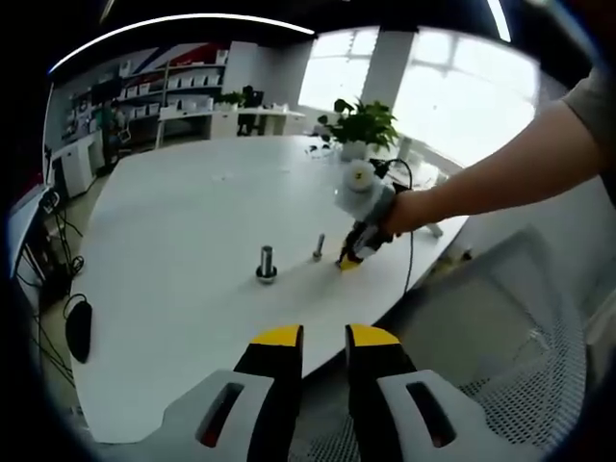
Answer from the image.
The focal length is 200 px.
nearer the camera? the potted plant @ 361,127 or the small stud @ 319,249 The small stud
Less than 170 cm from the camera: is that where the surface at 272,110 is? No
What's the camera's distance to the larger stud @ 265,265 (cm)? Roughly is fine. 31 cm
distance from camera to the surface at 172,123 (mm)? 3413 mm
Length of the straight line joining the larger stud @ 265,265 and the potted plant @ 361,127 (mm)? 886 mm
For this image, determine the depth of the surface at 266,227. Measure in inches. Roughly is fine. 18 in
